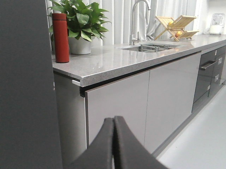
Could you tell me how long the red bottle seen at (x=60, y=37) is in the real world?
234 mm
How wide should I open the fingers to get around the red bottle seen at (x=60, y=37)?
64 mm
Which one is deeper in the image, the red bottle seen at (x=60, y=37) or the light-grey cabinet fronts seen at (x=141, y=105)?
the light-grey cabinet fronts
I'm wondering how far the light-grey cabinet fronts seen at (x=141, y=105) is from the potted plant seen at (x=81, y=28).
577 mm
